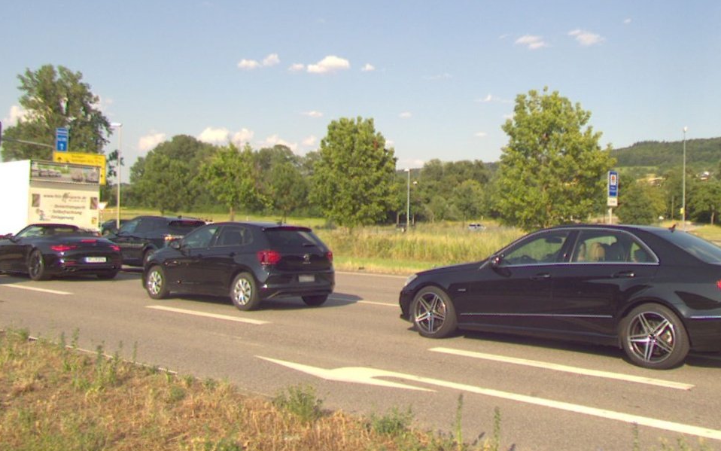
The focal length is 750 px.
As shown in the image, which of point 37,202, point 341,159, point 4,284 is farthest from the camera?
point 341,159

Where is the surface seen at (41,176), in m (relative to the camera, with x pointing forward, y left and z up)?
(26.57, 10.93, 1.65)

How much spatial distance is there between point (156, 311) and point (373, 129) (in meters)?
37.8

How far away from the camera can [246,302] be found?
39.6 feet

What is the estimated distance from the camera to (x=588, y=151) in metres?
36.4

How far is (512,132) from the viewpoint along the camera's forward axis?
37.5 meters

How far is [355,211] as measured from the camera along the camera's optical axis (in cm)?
4838

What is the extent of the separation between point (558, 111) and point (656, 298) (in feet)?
102

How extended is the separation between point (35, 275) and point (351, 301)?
7979 mm

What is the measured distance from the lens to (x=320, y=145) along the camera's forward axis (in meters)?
49.8

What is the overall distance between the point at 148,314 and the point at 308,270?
8.33 ft

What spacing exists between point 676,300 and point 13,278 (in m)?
17.0

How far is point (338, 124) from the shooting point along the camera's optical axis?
161 ft

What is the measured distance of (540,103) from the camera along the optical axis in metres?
38.2

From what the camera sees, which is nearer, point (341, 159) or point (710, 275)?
point (710, 275)

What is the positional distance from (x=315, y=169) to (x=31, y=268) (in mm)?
32012

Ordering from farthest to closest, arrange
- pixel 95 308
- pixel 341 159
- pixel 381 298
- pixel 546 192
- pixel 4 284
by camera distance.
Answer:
pixel 341 159
pixel 546 192
pixel 4 284
pixel 381 298
pixel 95 308

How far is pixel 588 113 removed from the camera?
37.2m

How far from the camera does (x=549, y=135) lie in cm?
3699

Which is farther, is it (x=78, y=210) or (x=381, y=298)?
(x=78, y=210)

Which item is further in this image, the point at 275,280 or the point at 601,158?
the point at 601,158

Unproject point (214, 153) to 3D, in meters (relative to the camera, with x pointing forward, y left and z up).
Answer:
(70.05, 13.34, 6.54)

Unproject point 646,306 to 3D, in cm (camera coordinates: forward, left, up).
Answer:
(778, -301, -82)
